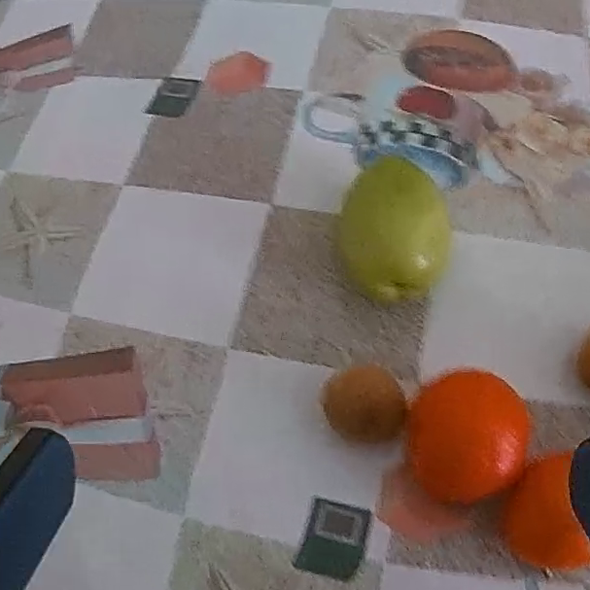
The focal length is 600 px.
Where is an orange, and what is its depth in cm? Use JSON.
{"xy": [470, 427], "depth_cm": 15.6}
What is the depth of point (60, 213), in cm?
24.3
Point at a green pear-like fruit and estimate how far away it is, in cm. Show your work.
Pixel: (395, 229)
Edge pixels: (378, 159), (407, 298)
Size in pixels = √((407 − 378)² + (298 − 159)²) = 142 px
True size ≈ 4.9 cm
Depth = focal length × true size / size in pixels = 600 × 4.9 / 142 = 20.7 cm
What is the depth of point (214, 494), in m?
0.183
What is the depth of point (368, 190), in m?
0.198
